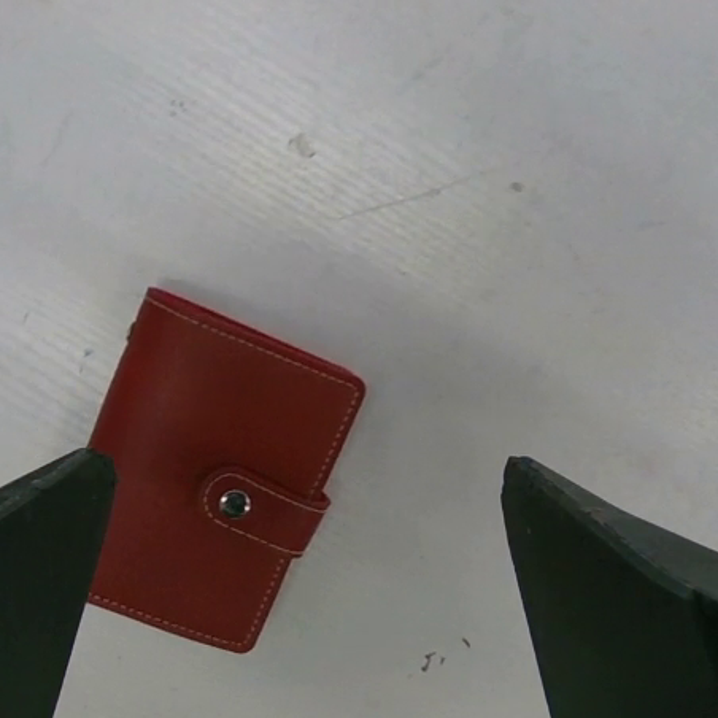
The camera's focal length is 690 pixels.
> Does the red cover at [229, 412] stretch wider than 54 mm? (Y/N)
Y.
